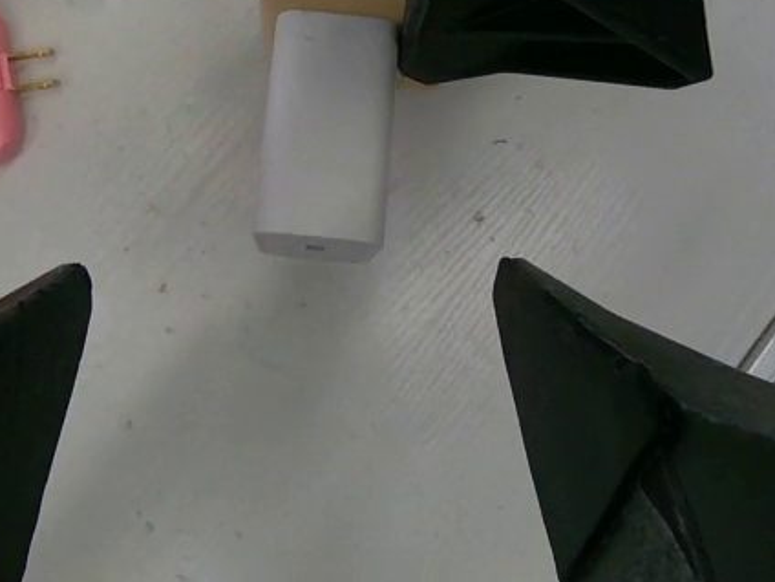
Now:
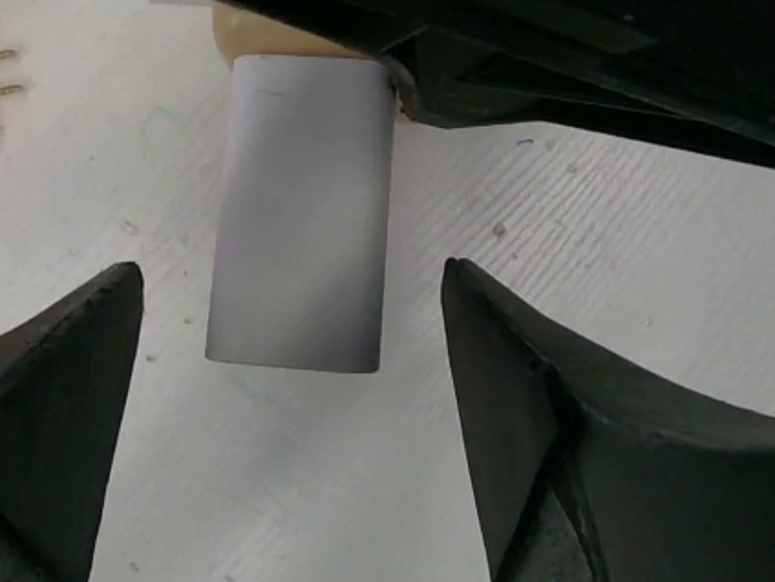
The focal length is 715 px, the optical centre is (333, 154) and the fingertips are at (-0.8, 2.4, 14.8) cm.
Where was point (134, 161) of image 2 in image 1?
[159, 152]
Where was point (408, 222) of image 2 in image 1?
[403, 208]
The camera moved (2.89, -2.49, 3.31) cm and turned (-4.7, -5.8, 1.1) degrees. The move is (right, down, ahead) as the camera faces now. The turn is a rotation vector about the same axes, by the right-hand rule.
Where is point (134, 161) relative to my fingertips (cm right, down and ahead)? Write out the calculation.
Match in image 1: (159, 152)
Lens distortion: small
Without the rotation = (159, 152) rotated by (4.7, 5.8, -1.1) degrees = (233, 96)
Shift in x = 233 - 134 = 99 px
Pixels from centre = 233 - 333 = -100 px
Depth = (focal length × move right - pixels from centre × move ahead) / shift = (715 × 2.89 - (-100) × 3.31) / 99 = (2066.35 - (-331)) / 99 = 2397.35 / 99 = 24.2 cm
Right of the camera = (x - centre x) × depth / focal length = (134 - 333) × 24.2 / 715 = -6.7 cm
Down from the camera = (y - centre y) × depth / focal length = (161 - 154) × 24.2 / 715 = 0.2 cm
From the fingertips = (right, down, depth) - fingertips = (-6.7, 0.2, 24.2) - (-0.8, 2.4, 14.8) = (-5.9, -2.2, 9.4) cm
Between the fingers? no
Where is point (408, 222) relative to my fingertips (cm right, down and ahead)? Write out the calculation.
Match in image 1: (403, 208)
Lens distortion: small
Without the rotation = (403, 208) rotated by (4.7, 5.8, -1.1) degrees = (477, 148)
Shift in y = 148 - 222 = -74 px
Pixels from centre = 148 - 154 = -6 px
Depth = (focal length × move down - pixels from centre × move ahead) / shift = (715 × (-2.49) - (-6) × 3.31) / (-74) = (-1780.35 - (-19.86)) / (-74) = -1760.49 / (-74) = 23.8 cm
Right of the camera = (x - centre x) × depth / focal length = (408 - 333) × 23.8 / 715 = 2.5 cm
Down from the camera = (y - centre y) × depth / focal length = (222 - 154) × 23.8 / 715 = 2.3 cm
From the fingertips = (right, down, depth) - fingertips = (2.5, 2.3, 23.8) - (-0.8, 2.4, 14.8) = (3.3, -0.1, 9.0) cm
Between the fingers? no
